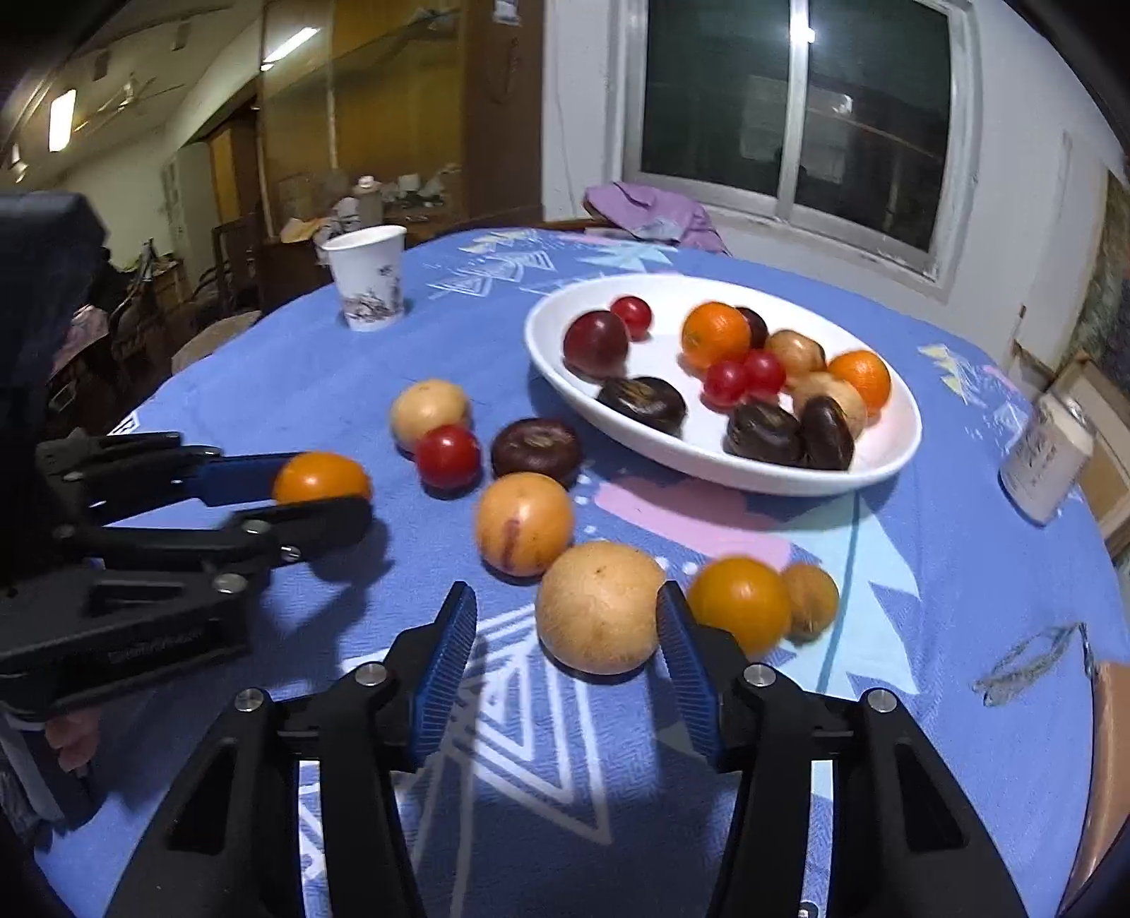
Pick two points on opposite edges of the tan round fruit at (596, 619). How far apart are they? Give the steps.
Actual span ≈ 4.2 cm
Endpoints: (591, 672), (605, 541)
Apparent span = √((605 - 591)² + (672 - 541)²) = 132 px
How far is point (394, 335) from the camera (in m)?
0.324
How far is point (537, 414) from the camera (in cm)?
23.9
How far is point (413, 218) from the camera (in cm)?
107.5
